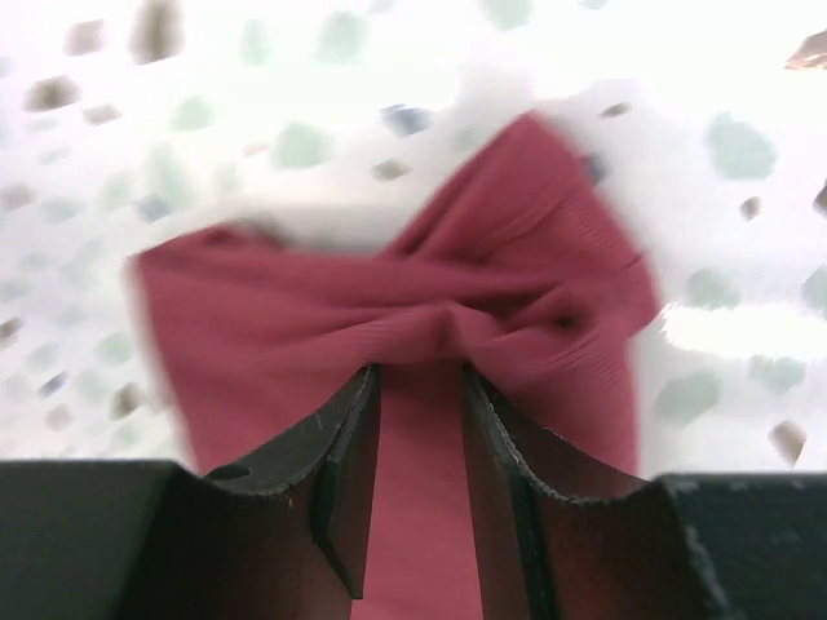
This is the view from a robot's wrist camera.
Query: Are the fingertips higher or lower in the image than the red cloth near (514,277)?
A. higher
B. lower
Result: B.
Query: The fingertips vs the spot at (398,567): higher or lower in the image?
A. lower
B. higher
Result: B.
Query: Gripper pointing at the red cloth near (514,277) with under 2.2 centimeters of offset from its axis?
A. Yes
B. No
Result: B.
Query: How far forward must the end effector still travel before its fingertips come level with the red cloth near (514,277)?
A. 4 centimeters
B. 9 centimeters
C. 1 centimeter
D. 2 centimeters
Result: D.
